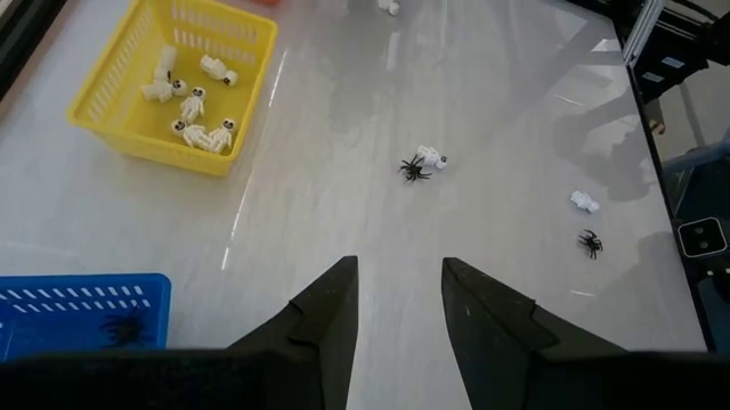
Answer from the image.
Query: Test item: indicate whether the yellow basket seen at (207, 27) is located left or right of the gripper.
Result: left
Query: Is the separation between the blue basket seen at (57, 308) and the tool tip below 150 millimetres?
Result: no
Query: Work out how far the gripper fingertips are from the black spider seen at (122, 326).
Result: 239 millimetres
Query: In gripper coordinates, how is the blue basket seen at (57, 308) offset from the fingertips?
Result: left by 209 millimetres, down by 84 millimetres and forward by 100 millimetres
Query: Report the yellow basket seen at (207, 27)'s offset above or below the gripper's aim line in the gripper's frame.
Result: up by 97 millimetres
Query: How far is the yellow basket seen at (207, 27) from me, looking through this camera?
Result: 338 millimetres
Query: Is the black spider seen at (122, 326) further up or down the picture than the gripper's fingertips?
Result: down
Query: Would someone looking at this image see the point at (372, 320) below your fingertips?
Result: yes
